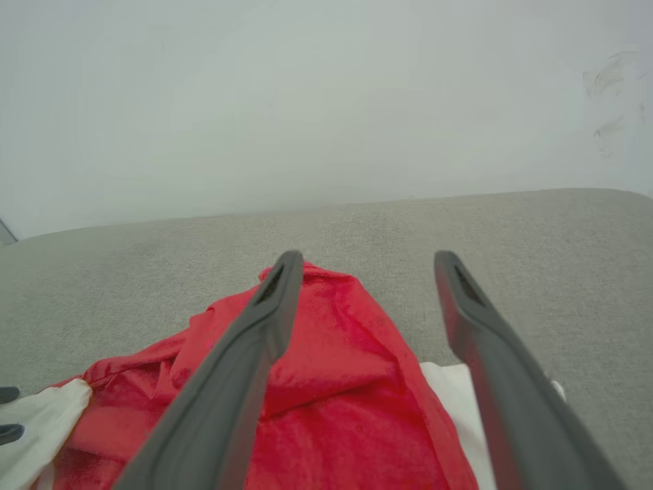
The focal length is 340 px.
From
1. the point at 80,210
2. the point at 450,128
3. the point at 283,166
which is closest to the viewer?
the point at 450,128

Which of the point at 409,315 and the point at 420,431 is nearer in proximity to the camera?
the point at 420,431

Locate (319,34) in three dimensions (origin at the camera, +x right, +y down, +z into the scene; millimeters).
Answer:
(-11, -341, 531)

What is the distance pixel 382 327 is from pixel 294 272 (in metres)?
0.160

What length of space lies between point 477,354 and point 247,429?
0.053 m

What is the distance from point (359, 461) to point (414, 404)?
0.046 meters

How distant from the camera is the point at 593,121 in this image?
516 millimetres

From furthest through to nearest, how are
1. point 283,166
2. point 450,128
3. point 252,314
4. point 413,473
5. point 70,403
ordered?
1. point 283,166
2. point 450,128
3. point 70,403
4. point 413,473
5. point 252,314

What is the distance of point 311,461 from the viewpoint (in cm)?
19.6

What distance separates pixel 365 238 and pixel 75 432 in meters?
0.303

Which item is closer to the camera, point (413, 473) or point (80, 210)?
point (413, 473)

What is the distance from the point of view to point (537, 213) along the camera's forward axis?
38.6 centimetres

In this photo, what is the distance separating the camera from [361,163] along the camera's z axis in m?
0.637

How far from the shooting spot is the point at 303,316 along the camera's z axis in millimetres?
277

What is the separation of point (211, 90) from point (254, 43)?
0.117 metres

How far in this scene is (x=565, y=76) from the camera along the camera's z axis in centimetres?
49.0

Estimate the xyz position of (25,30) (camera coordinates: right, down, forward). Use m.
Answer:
(-0.543, -0.385, 0.615)

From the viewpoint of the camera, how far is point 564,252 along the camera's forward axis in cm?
31.7

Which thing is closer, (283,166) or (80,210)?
(283,166)

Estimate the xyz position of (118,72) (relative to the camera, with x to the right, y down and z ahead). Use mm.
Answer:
(-376, -314, 627)

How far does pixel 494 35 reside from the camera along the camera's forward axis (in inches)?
18.99

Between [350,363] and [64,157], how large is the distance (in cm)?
82.5

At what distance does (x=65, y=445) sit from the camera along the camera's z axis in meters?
0.231
